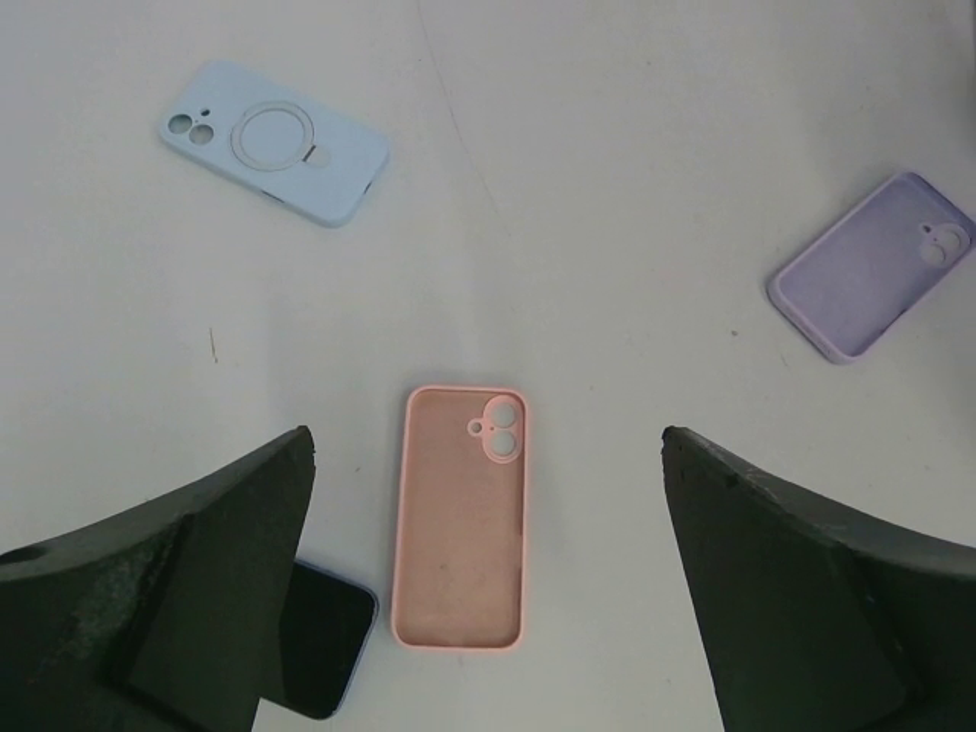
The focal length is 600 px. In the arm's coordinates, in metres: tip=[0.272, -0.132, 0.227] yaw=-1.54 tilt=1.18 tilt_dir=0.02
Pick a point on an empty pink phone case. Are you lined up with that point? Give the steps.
Empty pink phone case: at (461, 520)
Spot straight below the gripper: (478, 505)
Error right in the picture ≈ -0.010 m
Error up in the picture ≈ -0.009 m
Picture right, in the arm's axes = (cos(yaw), sin(yaw)) = (cos(-1.54), sin(-1.54)) = (0.031, -1.000)
Picture up, in the arm's axes = (-sin(yaw), cos(yaw)) = (1.000, 0.031)
Move = error right · picture right + error up · picture up = -0.010 · (0.031, -1.000) + (-0.009) · (1.000, 0.031) = (-0.009, 0.010) m
Target = tip + move = (0.272, -0.132) + (-0.009, 0.010) = (0.263, -0.122) m
Distance to move = √((-0.009)² + 0.010²) = 0.013 m
Lined up (within 0.02 m)? 0.013 < 0.02, so yes
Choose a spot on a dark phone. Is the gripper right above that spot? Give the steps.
Dark phone: at (313, 642)
Spot straight below the gripper: (478, 505)
Error right in the picture ≈ -0.091 m
Error up in the picture ≈ -0.075 m
Picture right, in the arm's axes = (cos(yaw), sin(yaw)) = (cos(-1.54), sin(-1.54)) = (0.031, -1.000)
Picture up, in the arm's axes = (-sin(yaw), cos(yaw)) = (1.000, 0.031)
Move = error right · picture right + error up · picture up = -0.091 · (0.031, -1.000) + (-0.075) · (1.000, 0.031) = (-0.078, 0.089) m
Target = tip + move = (0.272, -0.132) + (-0.078, 0.089) = (0.194, -0.043) m
Distance to move = √((-0.078)² + 0.089²) = 0.118 m
Lined up (within 0.02 m)? 0.118 ≥ 0.02, so no
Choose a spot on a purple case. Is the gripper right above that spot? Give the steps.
Purple case: at (873, 264)
Spot straight below the gripper: (478, 505)
Error right in the picture ≈ 0.270 m
Error up in the picture ≈ 0.159 m
Picture right, in the arm's axes = (cos(yaw), sin(yaw)) = (cos(-1.54), sin(-1.54)) = (0.031, -1.000)
Picture up, in the arm's axes = (-sin(yaw), cos(yaw)) = (1.000, 0.031)
Move = error right · picture right + error up · picture up = 0.270 · (0.031, -1.000) + 0.159 · (1.000, 0.031) = (0.167, -0.265) m
Target = tip + move = (0.272, -0.132) + (0.167, -0.265) = (0.439, -0.397) m
Distance to move = √(0.167² + (-0.265)²) = 0.313 m
Lined up (within 0.02 m)? 0.313 ≥ 0.02, so no
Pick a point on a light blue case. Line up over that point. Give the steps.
Light blue case: at (272, 141)
Spot straight below the gripper: (478, 505)
Error right in the picture ≈ -0.142 m
Error up in the picture ≈ 0.243 m
Picture right, in the arm's axes = (cos(yaw), sin(yaw)) = (cos(-1.54), sin(-1.54)) = (0.031, -1.000)
Picture up, in the arm's axes = (-sin(yaw), cos(yaw)) = (1.000, 0.031)
Move = error right · picture right + error up · picture up = -0.142 · (0.031, -1.000) + 0.243 · (1.000, 0.031) = (0.239, 0.150) m
Target = tip + move = (0.272, -0.132) + (0.239, 0.150) = (0.511, 0.018) m
Distance to move = √(0.239² + 0.150²) = 0.282 m
Already lined up (within 0.02 m)? 0.282 ≥ 0.02, so no
